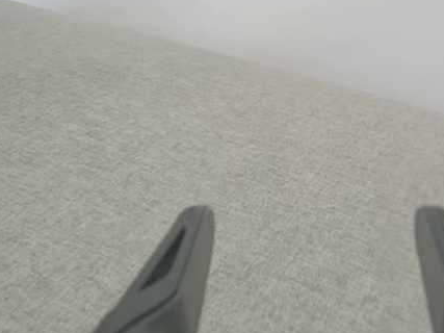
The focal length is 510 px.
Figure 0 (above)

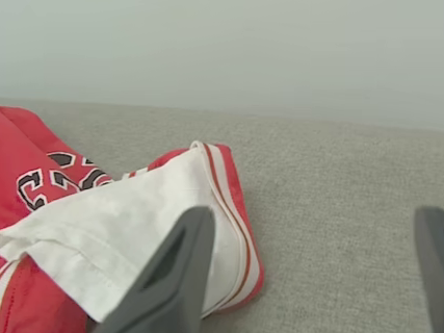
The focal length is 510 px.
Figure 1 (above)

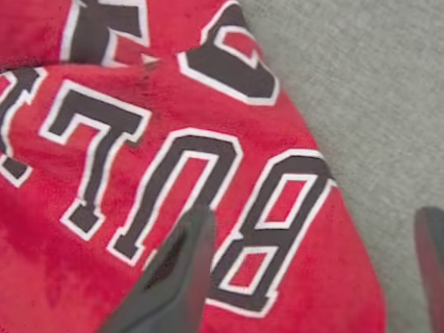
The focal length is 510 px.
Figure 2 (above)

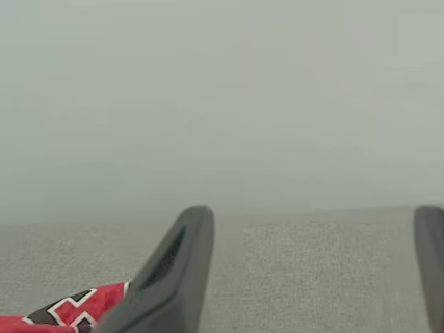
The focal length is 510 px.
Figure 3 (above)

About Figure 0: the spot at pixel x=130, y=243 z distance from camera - 0.200 m.
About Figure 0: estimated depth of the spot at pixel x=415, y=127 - 0.294 m.
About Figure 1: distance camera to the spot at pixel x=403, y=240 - 0.295 m.
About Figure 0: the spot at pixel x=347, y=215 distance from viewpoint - 0.212 m.
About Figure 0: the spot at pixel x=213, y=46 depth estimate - 0.634 m.
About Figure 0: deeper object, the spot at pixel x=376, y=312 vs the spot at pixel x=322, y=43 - The spot at pixel x=322, y=43.
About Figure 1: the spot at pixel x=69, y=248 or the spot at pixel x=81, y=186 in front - The spot at pixel x=69, y=248.
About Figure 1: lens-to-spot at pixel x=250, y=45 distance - 0.647 m.
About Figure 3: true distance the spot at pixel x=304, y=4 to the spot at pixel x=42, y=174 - 0.411 m.
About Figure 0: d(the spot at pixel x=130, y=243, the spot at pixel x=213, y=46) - 0.468 m.
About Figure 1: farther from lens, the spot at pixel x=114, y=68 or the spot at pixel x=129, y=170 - The spot at pixel x=114, y=68.
